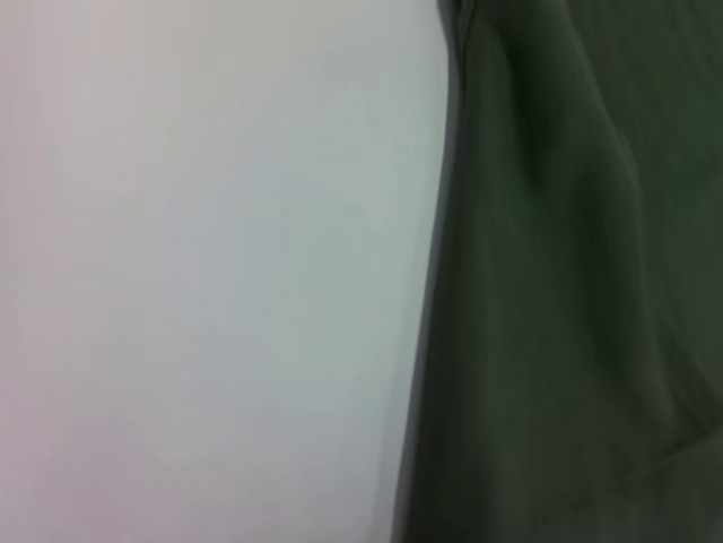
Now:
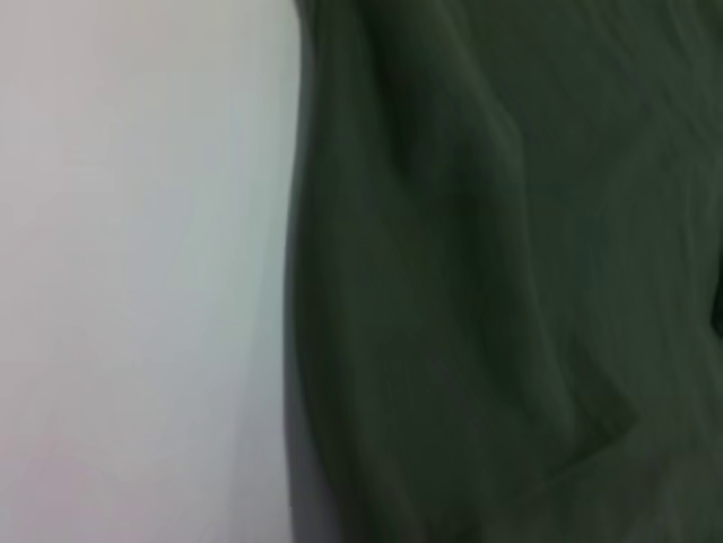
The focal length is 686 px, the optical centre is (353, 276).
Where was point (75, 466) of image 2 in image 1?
[294, 403]
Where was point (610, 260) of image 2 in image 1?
[706, 272]
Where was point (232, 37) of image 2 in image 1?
[403, 60]
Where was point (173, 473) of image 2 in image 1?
[360, 419]
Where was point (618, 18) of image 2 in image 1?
[715, 48]
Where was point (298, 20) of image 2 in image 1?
[452, 46]
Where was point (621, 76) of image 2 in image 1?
[718, 102]
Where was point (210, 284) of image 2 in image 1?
[386, 267]
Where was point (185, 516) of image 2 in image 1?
[369, 455]
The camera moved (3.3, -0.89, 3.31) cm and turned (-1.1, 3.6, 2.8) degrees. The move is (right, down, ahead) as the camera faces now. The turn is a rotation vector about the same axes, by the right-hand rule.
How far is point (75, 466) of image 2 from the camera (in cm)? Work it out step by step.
In image 1: (294, 403)
Lens distortion: small
Without the rotation = (294, 403) rotated by (1.1, -3.6, -2.8) degrees = (257, 394)
Parallax in x = 257 - 75 = 182 px
Pixels from centre = 257 - 353 = -96 px
Depth = (focal length × move right - pixels from centre × move ahead) / parallax = (686 × 3.3 - (-96) × 3.31) / 182 = (2263.8 - (-317.76)) / 182 = 2581.56 / 182 = 14.2 cm
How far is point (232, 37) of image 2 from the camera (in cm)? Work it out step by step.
In image 1: (403, 60)
Lens distortion: small
Without the rotation = (403, 60) rotated by (1.1, -3.6, -2.8) degrees = (349, 45)
Parallax in x = 349 - 232 = 117 px
Pixels from centre = 349 - 353 = -4 px
Depth = (focal length × move right - pixels from centre × move ahead) / parallax = (686 × 3.3 - (-4) × 3.31) / 117 = (2263.8 - (-13.24)) / 117 = 2277.04 / 117 = 19.5 cm
